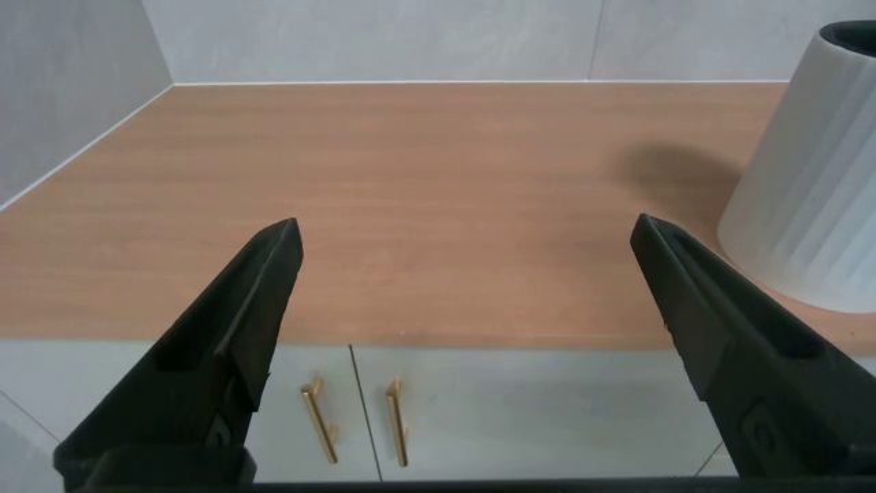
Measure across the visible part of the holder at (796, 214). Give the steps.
Real size ≈ 19.9 cm
Edge pixels: (796, 66), (796, 299)
Size in pixels = 299 - 66 = 233 px
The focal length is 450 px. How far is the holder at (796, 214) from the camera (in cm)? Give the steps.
Depth = focal length × real size / size in pixels = 450 × 19.9 / 233 = 38.4 cm
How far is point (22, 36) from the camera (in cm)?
55.8
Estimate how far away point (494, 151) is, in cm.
62.3
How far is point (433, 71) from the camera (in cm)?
83.9
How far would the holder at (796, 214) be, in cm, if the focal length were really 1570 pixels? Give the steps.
Depth = focal length × real size / size in pixels = 1570 × 19.9 / 233 = 134.1 cm
